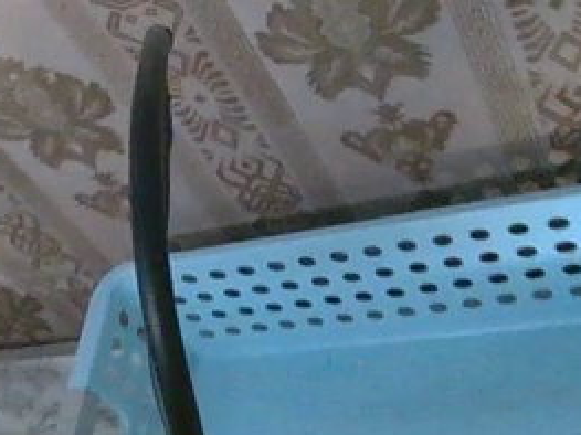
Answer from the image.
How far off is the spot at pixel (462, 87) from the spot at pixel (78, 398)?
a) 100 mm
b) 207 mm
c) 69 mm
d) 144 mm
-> b
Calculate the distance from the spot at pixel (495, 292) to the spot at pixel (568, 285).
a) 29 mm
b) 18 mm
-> a
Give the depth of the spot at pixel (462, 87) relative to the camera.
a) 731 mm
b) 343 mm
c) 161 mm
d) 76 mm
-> b
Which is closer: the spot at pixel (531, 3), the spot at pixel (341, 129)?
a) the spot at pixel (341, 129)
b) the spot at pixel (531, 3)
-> b
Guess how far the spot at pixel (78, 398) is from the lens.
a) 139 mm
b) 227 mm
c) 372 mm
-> c
